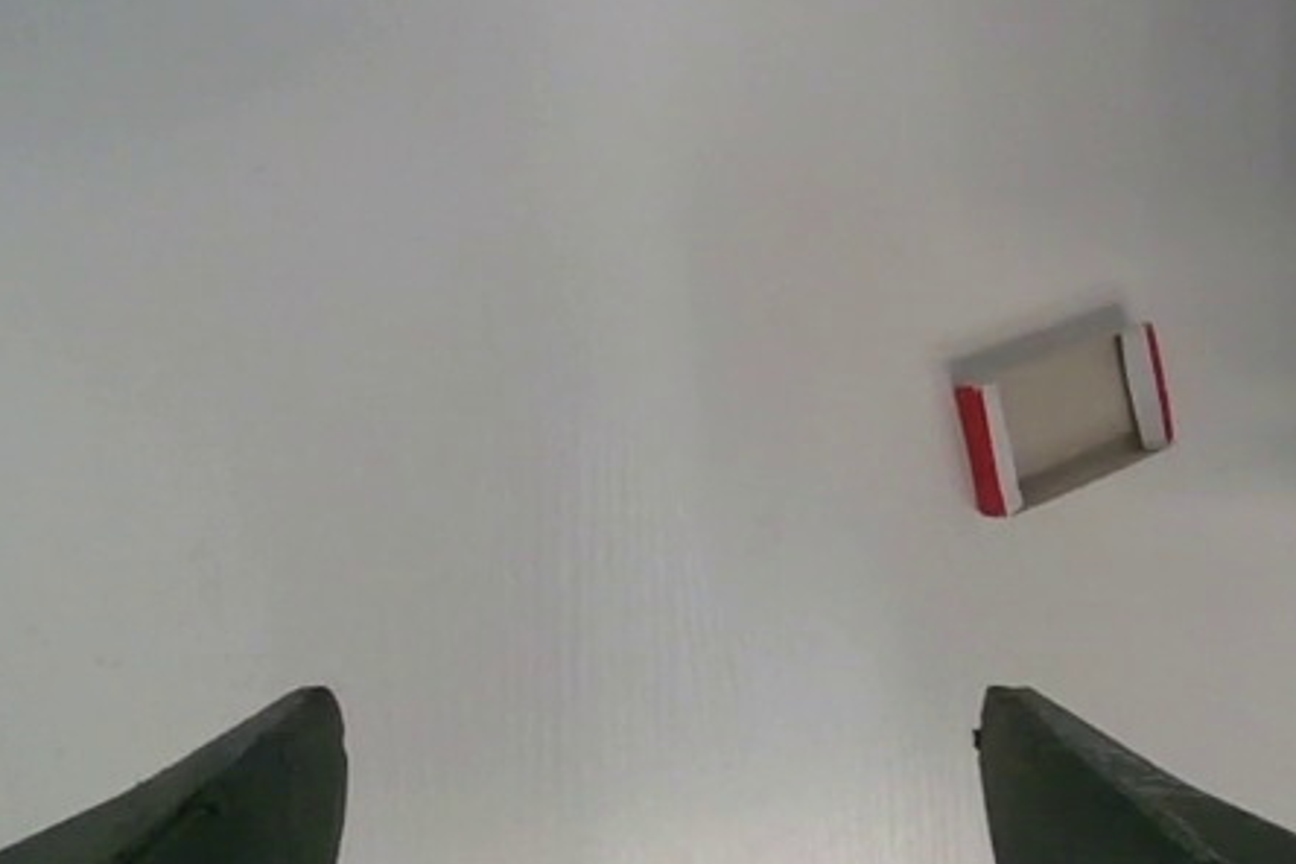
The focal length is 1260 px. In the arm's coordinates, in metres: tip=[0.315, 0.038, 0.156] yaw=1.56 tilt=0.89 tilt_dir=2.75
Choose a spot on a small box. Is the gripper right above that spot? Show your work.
Small box: at (1058, 392)
Spot straight below the gripper: (394, 601)
Offset right in the image ≈ 0.193 m
Offset up in the image ≈ 0.051 m
Image right, in the arm's axes = (cos(yaw), sin(yaw)) = (cos(1.56), sin(1.56)) = (0.011, 1.000)
Image up, in the arm's axes = (-sin(yaw), cos(yaw)) = (-1.000, 0.011)
Move = offset right × image right + offset up × image up = 0.193 × (0.011, 1.000) + 0.051 × (-1.000, 0.011) = (-0.049, 0.194) m
Goal = tip + move = (0.315, 0.038) + (-0.049, 0.194) = (0.266, 0.232) m
Distance to move = √((-0.049)² + 0.194²) = 0.200 m
Lined up (within 0.02 m)? 0.200 ≥ 0.02, so no
